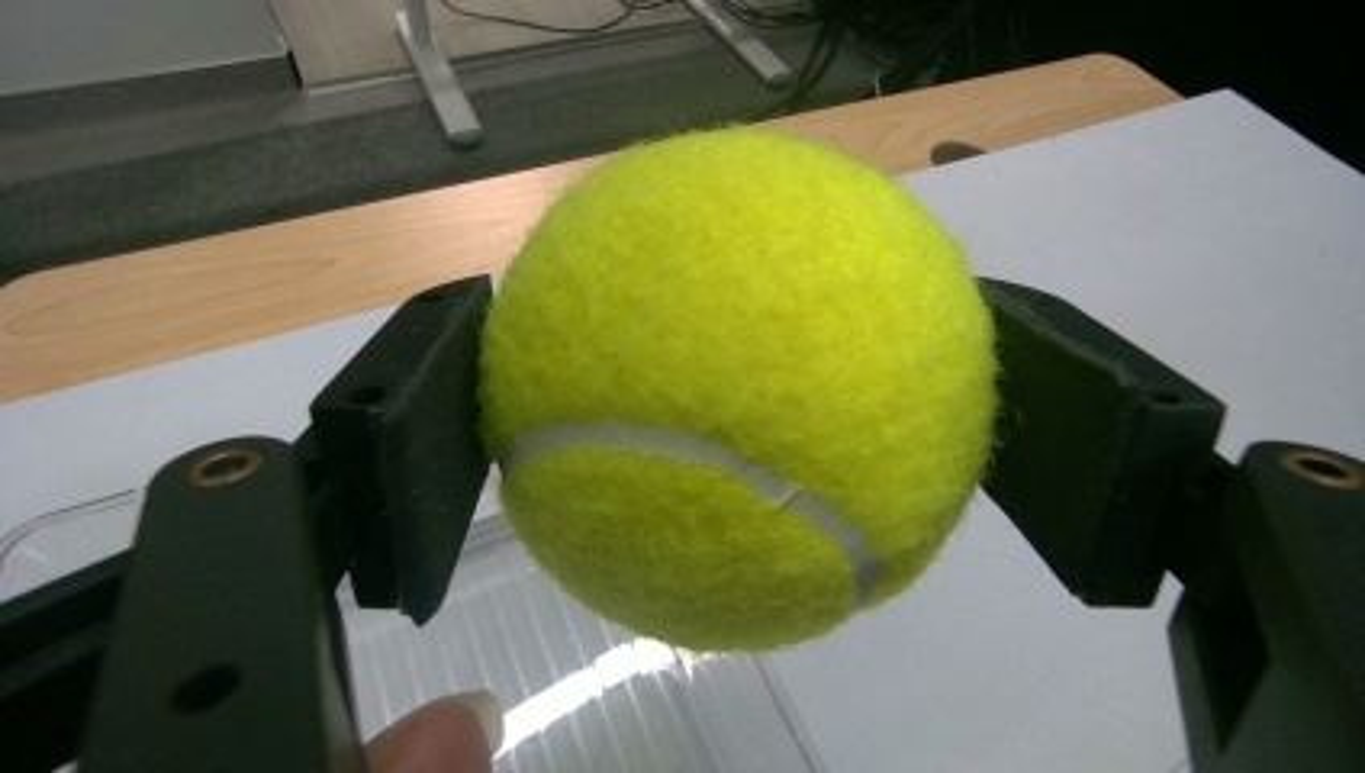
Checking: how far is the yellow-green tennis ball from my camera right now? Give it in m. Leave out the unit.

0.060

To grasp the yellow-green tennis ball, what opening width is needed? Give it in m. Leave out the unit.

0.054

